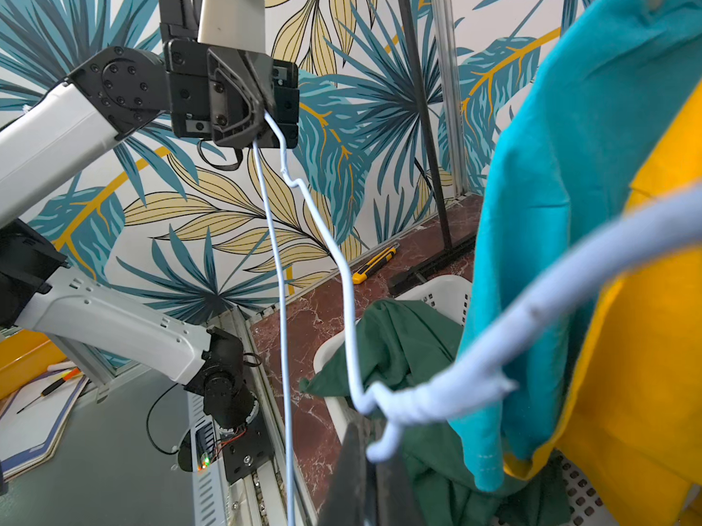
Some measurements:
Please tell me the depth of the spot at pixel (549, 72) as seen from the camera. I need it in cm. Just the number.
11.2
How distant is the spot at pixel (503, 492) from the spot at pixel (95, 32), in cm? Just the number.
81.7
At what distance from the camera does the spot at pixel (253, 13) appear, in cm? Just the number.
24.3
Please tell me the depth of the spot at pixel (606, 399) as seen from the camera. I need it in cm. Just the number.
15.6
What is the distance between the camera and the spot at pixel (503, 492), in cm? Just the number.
29.1
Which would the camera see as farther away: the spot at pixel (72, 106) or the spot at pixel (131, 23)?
spot at pixel (131, 23)
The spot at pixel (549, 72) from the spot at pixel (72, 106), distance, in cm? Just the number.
37.0
